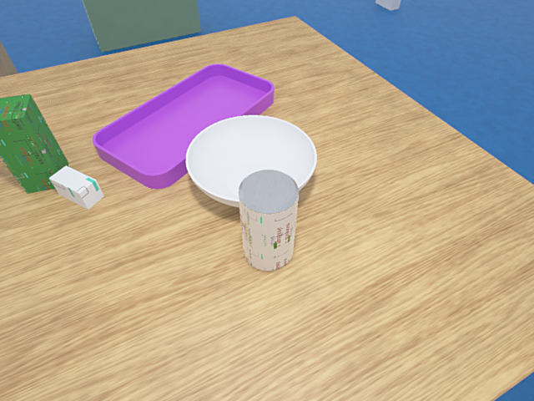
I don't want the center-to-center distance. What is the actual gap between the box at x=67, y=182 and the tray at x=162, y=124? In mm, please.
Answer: 51
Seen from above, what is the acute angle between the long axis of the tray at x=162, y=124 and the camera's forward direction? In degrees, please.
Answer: 35
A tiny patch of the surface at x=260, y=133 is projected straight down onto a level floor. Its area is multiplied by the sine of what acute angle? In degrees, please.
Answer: 40
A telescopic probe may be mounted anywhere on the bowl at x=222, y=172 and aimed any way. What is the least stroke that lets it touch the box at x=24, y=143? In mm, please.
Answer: 197
